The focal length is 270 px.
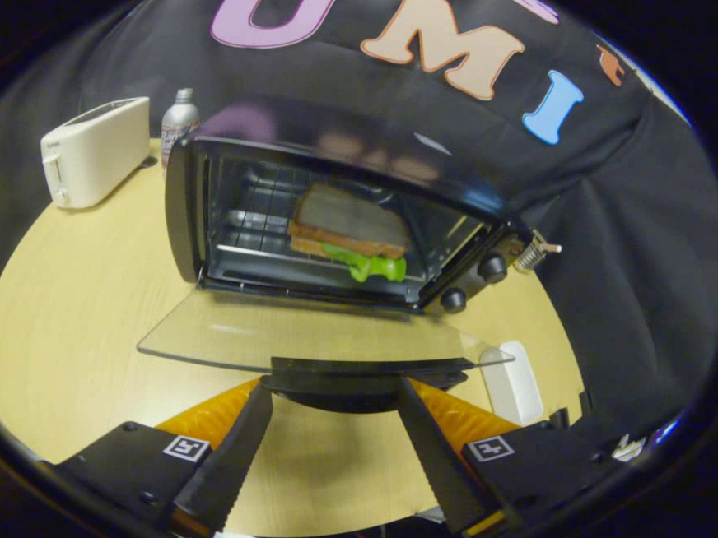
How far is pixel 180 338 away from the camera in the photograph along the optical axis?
0.729 feet

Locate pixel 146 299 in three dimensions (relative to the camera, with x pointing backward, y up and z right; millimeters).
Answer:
(-234, -38, -240)

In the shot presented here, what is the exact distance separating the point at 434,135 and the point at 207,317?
66.2 cm

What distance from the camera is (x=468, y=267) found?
0.852 ft

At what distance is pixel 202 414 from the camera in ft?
0.28

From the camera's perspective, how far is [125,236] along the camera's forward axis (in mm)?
272

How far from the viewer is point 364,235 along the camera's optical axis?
25.4 centimetres

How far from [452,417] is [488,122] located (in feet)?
2.44

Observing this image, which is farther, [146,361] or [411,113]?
[411,113]

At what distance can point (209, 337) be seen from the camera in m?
0.24

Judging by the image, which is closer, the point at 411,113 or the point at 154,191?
the point at 154,191

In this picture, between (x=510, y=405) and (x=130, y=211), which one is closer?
(x=510, y=405)

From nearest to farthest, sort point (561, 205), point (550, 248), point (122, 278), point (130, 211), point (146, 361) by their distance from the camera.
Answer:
point (146, 361) < point (122, 278) < point (130, 211) < point (550, 248) < point (561, 205)

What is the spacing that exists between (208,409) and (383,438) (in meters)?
0.20

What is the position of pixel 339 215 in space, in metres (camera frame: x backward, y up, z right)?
(-0.260, 0.060, -0.019)

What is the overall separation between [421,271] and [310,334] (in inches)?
5.82

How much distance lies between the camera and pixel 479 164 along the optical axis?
0.66 m

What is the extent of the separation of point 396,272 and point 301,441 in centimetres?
21.1

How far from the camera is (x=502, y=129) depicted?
0.56m

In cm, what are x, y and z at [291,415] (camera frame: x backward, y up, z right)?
(-21.5, -16.0, -6.2)

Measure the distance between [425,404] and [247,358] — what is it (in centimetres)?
19.6

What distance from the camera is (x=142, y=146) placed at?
0.33 meters

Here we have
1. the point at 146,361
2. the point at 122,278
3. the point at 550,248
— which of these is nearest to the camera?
the point at 146,361
